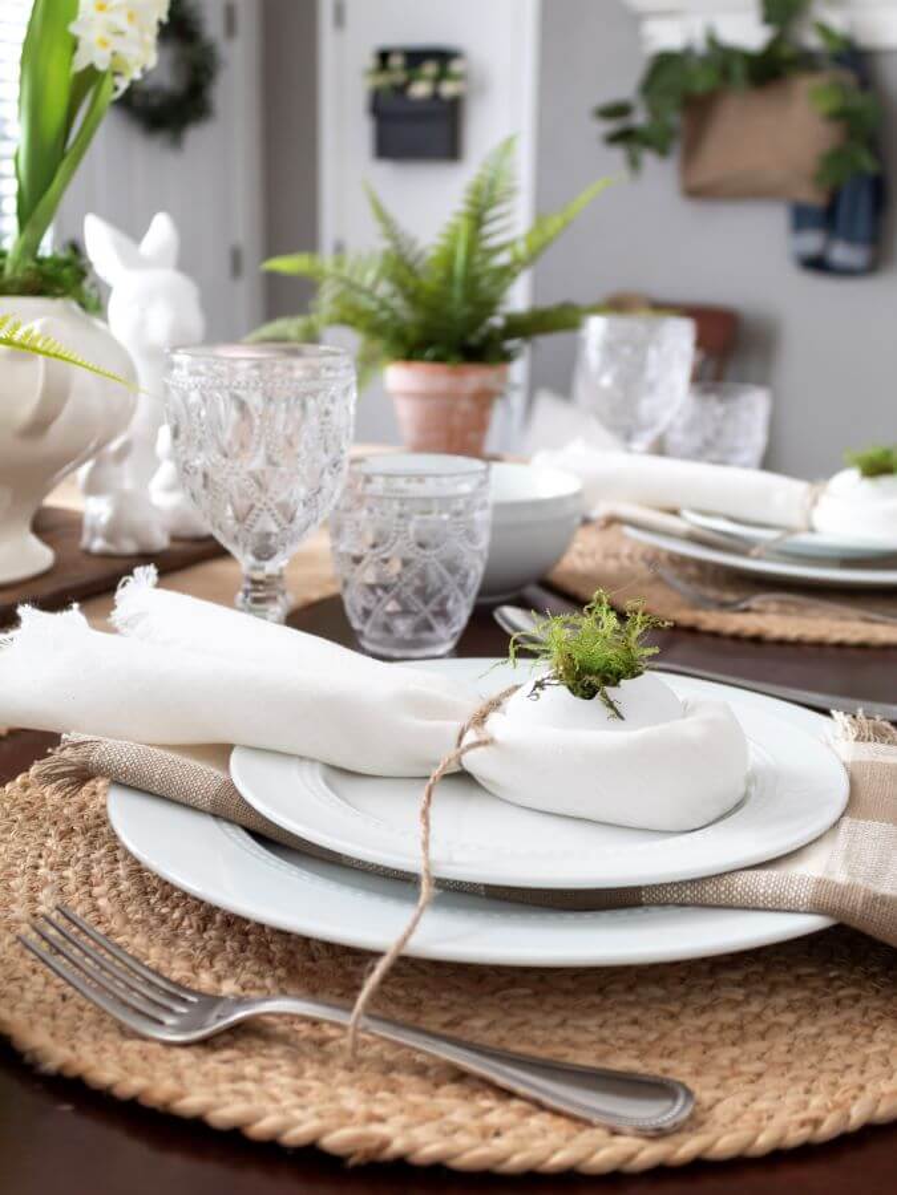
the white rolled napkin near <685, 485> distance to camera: 1.310 m
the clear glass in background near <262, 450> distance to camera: 1.042 m
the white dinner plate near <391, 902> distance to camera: 0.736 m
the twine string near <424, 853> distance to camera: 0.720 m
